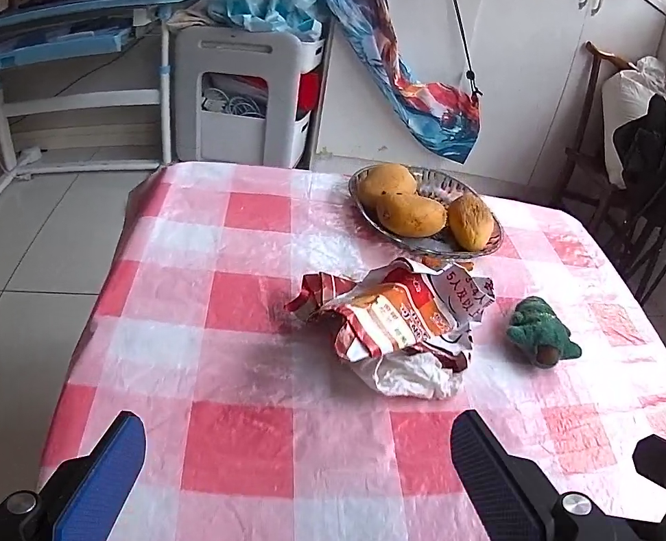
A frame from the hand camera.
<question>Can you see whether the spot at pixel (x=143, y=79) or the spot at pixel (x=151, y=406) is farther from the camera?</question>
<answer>The spot at pixel (x=143, y=79).</answer>
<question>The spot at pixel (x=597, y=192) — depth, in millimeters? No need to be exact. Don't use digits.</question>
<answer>One thousand three hundred thirty-nine millimetres.</answer>
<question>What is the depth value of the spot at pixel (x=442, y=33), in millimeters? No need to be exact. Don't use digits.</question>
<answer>One thousand thirty-four millimetres.</answer>
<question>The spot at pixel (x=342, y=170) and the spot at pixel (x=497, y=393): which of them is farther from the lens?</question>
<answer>The spot at pixel (x=342, y=170).</answer>
